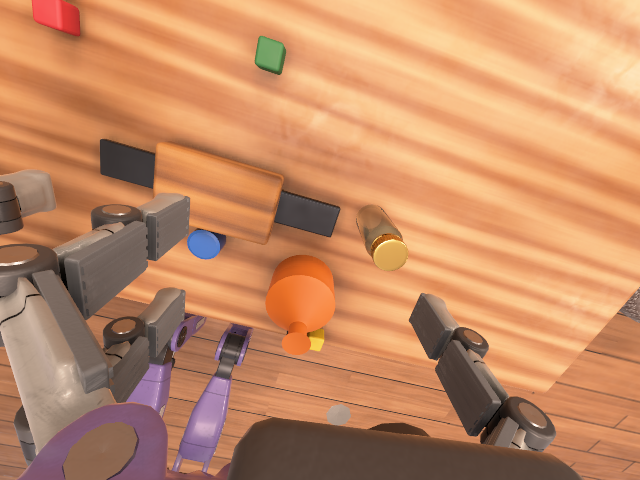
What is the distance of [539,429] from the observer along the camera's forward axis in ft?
0.29

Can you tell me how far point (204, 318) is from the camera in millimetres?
1098

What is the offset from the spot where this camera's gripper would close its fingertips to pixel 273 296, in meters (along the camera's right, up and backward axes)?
(-0.058, -0.055, -0.235)

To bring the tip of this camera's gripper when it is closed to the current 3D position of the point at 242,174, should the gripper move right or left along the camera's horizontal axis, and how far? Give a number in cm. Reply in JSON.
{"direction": "left", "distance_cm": 9.1}

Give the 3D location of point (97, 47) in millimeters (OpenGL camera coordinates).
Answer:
(-272, 235, -333)

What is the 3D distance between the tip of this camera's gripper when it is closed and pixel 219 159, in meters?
0.26

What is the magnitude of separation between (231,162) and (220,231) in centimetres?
9.5

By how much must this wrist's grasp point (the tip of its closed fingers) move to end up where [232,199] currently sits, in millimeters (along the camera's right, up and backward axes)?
(-108, 79, -207)

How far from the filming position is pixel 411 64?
340mm

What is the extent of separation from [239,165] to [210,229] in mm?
98

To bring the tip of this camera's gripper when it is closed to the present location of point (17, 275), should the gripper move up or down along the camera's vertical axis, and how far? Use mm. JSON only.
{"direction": "up", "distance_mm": 17}

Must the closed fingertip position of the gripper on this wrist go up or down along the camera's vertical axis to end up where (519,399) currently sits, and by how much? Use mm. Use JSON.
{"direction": "down", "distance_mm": 32}

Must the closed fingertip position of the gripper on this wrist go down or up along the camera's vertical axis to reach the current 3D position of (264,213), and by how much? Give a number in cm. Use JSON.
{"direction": "up", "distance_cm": 6.1}

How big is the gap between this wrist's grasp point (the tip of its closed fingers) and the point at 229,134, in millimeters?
301

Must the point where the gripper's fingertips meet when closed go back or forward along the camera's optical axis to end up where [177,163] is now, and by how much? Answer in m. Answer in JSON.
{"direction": "forward", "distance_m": 0.188}

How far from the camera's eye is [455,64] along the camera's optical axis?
341 millimetres

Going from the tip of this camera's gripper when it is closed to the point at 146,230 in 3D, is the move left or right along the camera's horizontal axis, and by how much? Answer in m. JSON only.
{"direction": "left", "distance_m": 0.054}

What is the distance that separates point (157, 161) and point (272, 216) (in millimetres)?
156

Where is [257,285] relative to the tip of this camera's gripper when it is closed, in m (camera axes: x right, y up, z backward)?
(-0.099, -0.053, -0.315)

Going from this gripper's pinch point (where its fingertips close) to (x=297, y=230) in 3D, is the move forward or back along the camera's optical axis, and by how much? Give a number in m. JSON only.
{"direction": "forward", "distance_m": 0.275}
